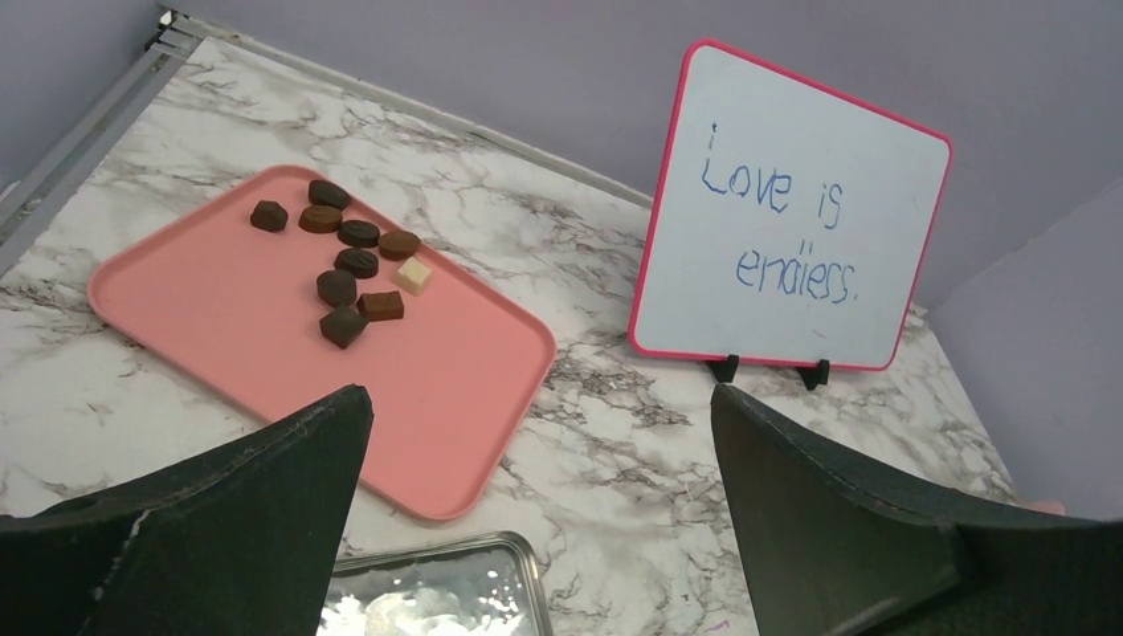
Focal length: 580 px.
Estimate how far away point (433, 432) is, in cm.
43.9
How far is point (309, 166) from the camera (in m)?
0.544
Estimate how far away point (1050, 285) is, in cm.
84.5
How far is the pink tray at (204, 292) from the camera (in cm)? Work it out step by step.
Real size: about 30.9 cm
Opposite edges: (173, 223), (511, 436)
Size in pixels = sqrt((511 - 173)^2 + (436 - 223)^2) = 400 px
Depth = focal length * real size / size in pixels = 580 * 30.9 / 400 = 44.8 cm
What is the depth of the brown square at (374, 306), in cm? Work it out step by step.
Real size: about 3.5 cm
Opposite edges: (358, 308), (403, 305)
Size in pixels = sqrt((403 - 358)^2 + (308 - 305)^2) = 45 px
Depth = focal length * real size / size in pixels = 580 * 3.5 / 45 = 45.1 cm
